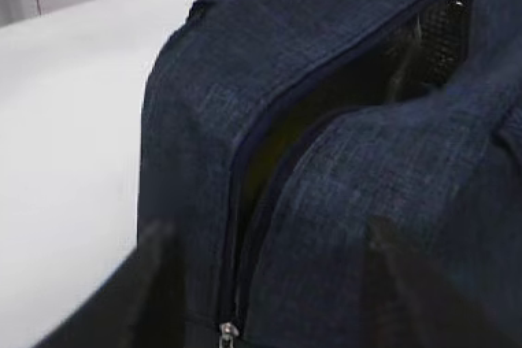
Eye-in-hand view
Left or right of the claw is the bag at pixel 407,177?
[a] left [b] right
[b]

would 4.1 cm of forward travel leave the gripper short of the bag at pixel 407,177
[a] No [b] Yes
[b]

